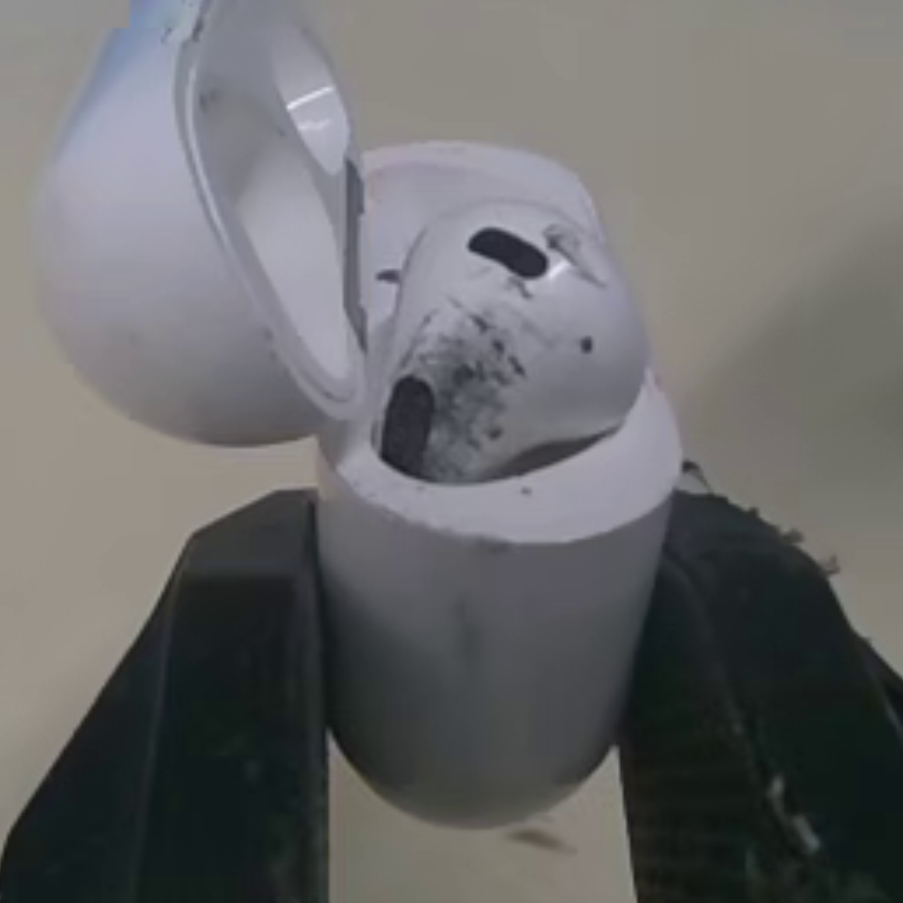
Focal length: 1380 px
Tell me how wide the earbud at (512, 358) is. (Unit: inches) Answer: 0.6 inches
Tell me the distance from the viewpoint to the earbud at (512, 358). (Unit: inches) Answer: 2.8 inches
Tell me the distance between the camera and the lid at (201, 183). (Unit: inches) Answer: 2.6 inches
